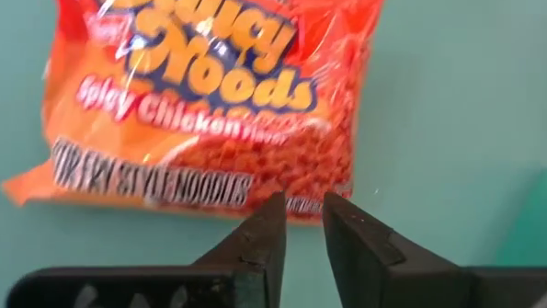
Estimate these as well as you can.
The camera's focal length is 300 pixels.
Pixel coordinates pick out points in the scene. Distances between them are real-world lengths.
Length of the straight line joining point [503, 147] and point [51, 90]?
approximately 277 mm
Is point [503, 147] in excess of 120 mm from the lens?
yes
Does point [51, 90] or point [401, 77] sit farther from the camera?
point [401, 77]
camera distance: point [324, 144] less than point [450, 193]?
yes
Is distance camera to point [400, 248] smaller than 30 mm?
no
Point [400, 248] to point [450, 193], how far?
approximately 163 mm
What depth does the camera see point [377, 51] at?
approximately 188 mm
